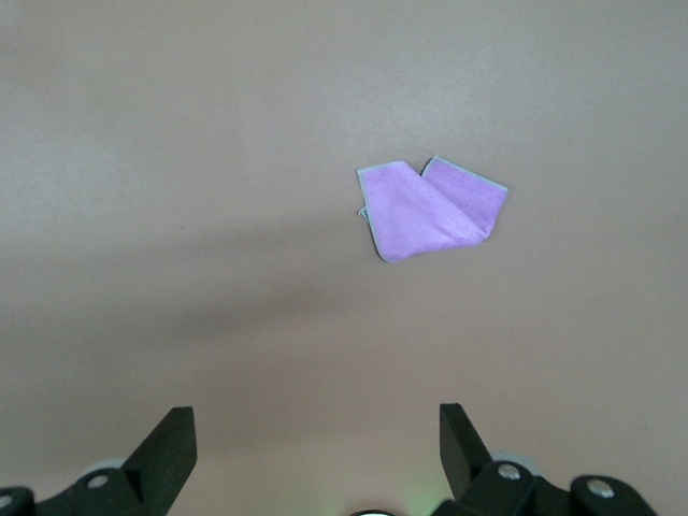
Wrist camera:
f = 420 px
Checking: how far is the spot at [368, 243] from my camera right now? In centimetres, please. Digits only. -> 59.5
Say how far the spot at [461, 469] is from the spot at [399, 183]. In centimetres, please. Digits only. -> 48.1
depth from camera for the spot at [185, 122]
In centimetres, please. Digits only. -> 56.3
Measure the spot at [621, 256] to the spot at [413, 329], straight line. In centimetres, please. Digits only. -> 31.6
